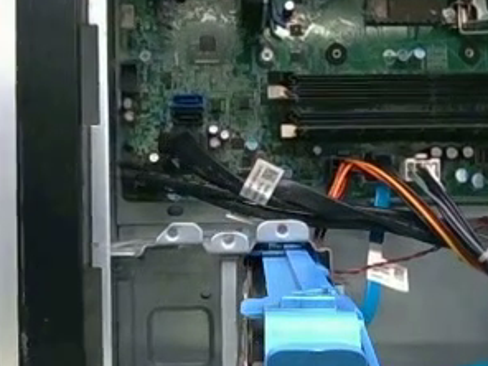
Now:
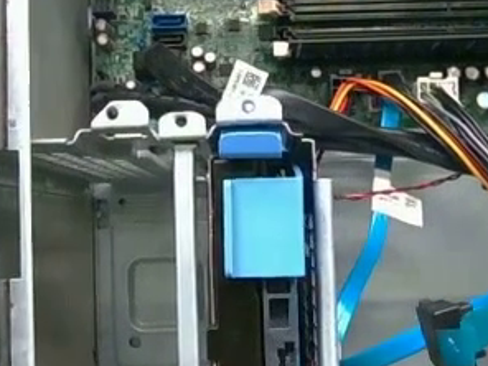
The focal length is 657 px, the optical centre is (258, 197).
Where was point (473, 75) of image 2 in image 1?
[453, 154]
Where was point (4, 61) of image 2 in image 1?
[89, 195]
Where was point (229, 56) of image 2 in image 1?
[241, 131]
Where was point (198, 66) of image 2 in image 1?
[214, 142]
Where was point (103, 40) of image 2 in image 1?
[129, 117]
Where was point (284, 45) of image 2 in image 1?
[291, 128]
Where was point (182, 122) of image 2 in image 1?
[229, 241]
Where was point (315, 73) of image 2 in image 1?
[316, 150]
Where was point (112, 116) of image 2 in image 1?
[173, 235]
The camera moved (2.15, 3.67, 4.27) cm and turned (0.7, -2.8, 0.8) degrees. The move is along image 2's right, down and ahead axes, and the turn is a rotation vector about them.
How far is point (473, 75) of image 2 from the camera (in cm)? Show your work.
In image 1: (453, 154)
Lens distortion: small
With the camera's turn undone = (453, 154) rotated by (-0.7, 2.8, -0.8) degrees = (488, 158)
Shift in y = 158 - 75 = 83 px
Pixels from centre = 158 - 197 = -39 px
Depth = (focal length × move down - pixels from centre × move ahead) / shift = (657 × 3.67 - (-39) × 4.27) / 83 = (2411.19 - (-166.53)) / 83 = 2577.72 / 83 = 31.1 cm
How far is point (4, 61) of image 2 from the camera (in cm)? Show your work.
In image 1: (89, 195)
Lens distortion: small
With the camera's turn undone = (89, 195) rotated by (-0.7, 2.8, -0.8) degrees = (123, 205)
Shift in y = 205 - 61 = 144 px
Pixels from centre = 205 - 197 = 8 px
Depth = (focal length × move down - pixels from centre × move ahead) / shift = (657 × 3.67 - 8 × 4.27) / 144 = (2411.19 - 34.16) / 144 = 2377.03 / 144 = 16.5 cm
